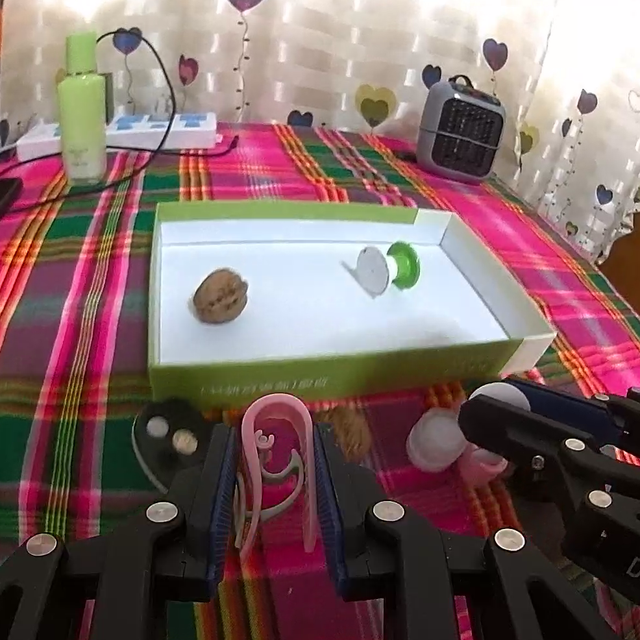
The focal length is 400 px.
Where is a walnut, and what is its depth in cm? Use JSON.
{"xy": [221, 295], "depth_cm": 21.3}
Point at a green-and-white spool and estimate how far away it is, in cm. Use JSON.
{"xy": [387, 269], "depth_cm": 24.1}
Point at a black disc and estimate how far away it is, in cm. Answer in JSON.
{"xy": [166, 441], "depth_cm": 15.4}
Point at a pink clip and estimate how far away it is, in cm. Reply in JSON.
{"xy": [250, 448], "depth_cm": 11.2}
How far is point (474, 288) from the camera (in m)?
0.287
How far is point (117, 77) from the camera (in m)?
0.481
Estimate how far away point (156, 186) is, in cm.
34.8
